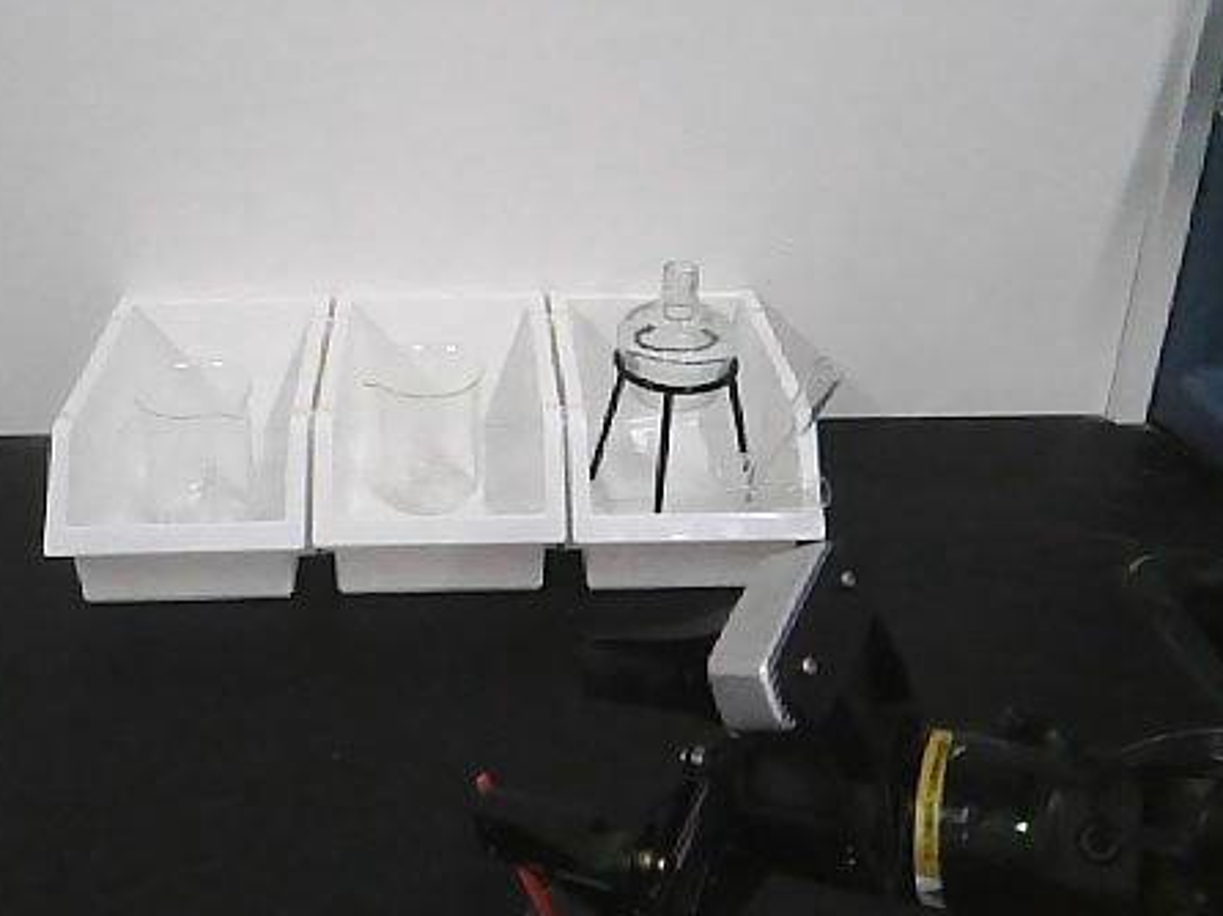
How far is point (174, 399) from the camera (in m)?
0.998
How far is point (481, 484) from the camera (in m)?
0.964
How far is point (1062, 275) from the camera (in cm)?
102.6
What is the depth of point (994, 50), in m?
0.950
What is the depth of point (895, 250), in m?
0.996
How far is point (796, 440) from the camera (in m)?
0.837
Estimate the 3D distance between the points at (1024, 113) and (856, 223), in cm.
14.0
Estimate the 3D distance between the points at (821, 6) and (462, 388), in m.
0.373
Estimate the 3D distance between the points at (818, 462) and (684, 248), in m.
0.223
